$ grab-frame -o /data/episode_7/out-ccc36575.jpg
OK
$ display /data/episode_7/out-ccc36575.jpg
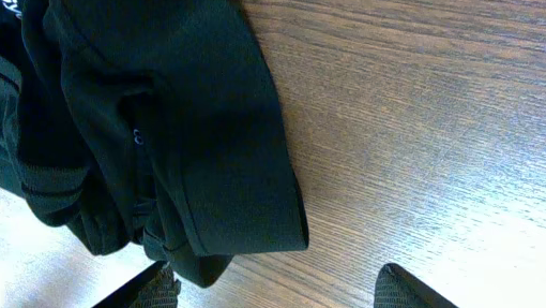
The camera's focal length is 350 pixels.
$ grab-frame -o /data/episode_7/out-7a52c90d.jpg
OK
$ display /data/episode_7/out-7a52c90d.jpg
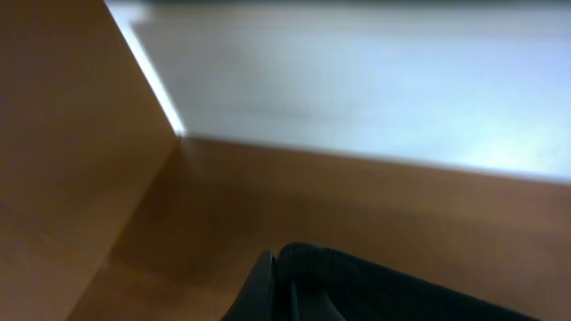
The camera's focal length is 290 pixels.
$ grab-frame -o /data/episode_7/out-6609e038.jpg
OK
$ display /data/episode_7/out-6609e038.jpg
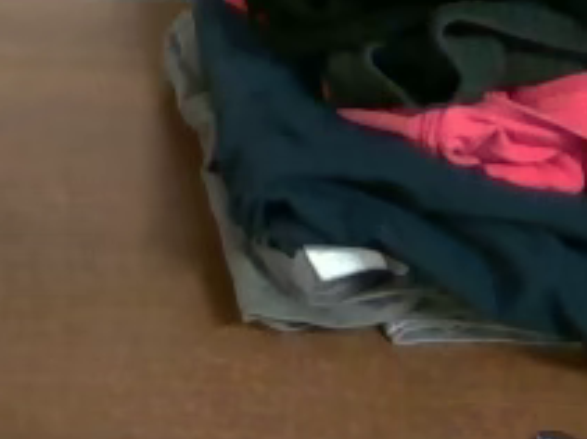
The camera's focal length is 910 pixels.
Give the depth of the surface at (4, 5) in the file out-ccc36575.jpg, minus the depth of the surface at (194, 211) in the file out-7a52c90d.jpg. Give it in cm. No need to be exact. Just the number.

-51

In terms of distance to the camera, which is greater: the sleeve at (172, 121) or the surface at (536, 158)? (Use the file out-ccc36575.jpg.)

sleeve at (172, 121)

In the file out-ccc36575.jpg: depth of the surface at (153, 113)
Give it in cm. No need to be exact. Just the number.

20

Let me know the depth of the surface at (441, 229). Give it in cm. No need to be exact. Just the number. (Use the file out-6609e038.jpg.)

35

